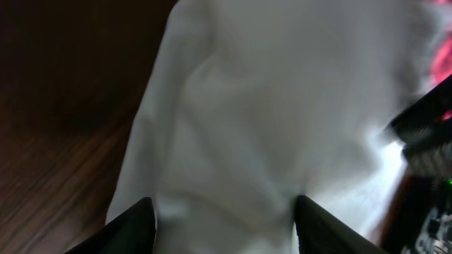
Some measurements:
From where the fingers are now, what move reaches the T-shirt at column 255, row 106? Give all three directions.
0.017 metres right, 0.023 metres up, 0.058 metres forward.

